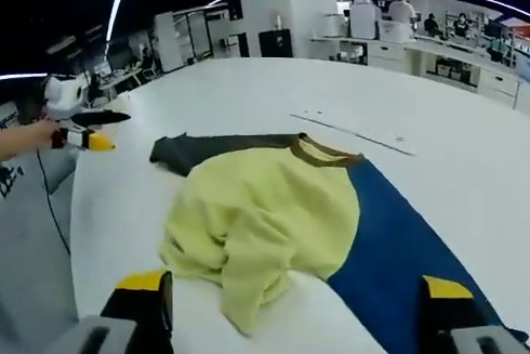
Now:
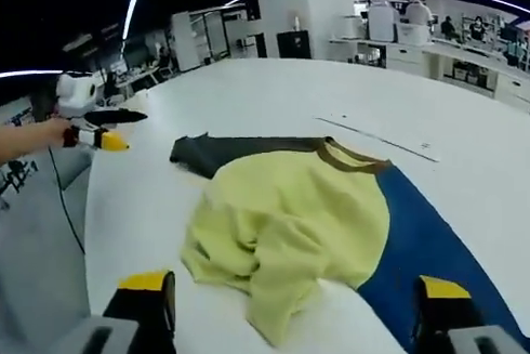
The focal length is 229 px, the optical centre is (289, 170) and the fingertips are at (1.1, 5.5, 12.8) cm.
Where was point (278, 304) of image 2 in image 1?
[247, 295]
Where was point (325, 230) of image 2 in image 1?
[295, 223]
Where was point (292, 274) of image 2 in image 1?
[260, 265]
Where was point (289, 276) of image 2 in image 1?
[257, 267]
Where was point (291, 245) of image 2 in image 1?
[259, 237]
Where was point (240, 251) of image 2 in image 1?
[213, 245]
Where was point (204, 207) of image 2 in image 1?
[180, 204]
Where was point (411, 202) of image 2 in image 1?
[382, 195]
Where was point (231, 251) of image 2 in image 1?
[204, 245]
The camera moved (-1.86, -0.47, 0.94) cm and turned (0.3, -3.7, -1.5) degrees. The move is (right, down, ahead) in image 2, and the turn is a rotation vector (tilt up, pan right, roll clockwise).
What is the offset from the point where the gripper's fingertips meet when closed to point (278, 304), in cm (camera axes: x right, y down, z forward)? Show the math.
Same point in image 1: (247, 295)
Lens distortion: too large to triangulate
Depth by eye: about 18.4 cm
Right of the camera: about -1.0 cm
Down from the camera: about 12.3 cm
Offset = (right, down, depth) - fingertips = (-1.0, 12.3, 18.4) - (1.1, 5.5, 12.8) = (-2.1, 6.8, 5.6) cm
Between the fingers? no
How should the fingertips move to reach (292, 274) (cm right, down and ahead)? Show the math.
Same point in image 1: (260, 265)
Lens distortion: too large to triangulate
Depth by eye: about 18.8 cm
Right of the camera: about 0.3 cm
Down from the camera: about 9.2 cm
Offset = (right, down, depth) - fingertips = (0.3, 9.2, 18.8) - (1.1, 5.5, 12.8) = (-0.8, 3.7, 6.0) cm
Between the fingers? no
